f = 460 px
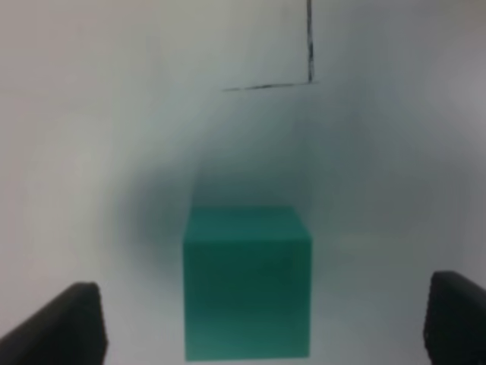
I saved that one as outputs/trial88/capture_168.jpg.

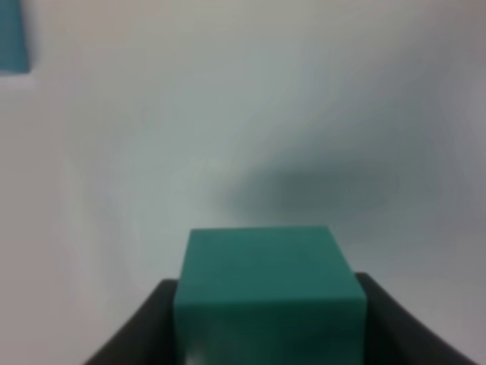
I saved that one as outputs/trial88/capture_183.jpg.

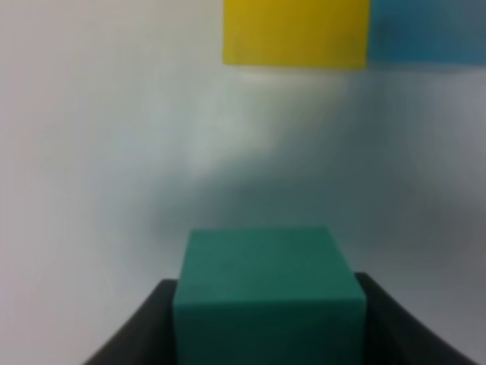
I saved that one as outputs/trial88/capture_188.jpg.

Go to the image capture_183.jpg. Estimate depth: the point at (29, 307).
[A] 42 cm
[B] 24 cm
B
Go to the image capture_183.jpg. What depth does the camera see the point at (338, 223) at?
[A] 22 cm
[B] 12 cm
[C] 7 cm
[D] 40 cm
A
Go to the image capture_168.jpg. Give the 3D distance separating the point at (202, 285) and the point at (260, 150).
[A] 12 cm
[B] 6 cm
B
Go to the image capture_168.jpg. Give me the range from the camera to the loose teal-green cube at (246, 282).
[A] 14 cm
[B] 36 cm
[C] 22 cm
A
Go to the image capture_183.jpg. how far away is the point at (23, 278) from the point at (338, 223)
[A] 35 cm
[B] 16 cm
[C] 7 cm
B
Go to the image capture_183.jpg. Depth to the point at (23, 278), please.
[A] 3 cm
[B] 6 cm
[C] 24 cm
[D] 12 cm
C
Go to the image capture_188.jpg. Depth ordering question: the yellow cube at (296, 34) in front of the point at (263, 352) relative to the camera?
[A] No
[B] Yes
A
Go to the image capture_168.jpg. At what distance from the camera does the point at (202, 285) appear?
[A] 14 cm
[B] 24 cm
A
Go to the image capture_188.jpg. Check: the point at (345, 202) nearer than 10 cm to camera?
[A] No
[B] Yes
A
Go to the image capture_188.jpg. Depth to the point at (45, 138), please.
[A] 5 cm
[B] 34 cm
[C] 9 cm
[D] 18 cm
D
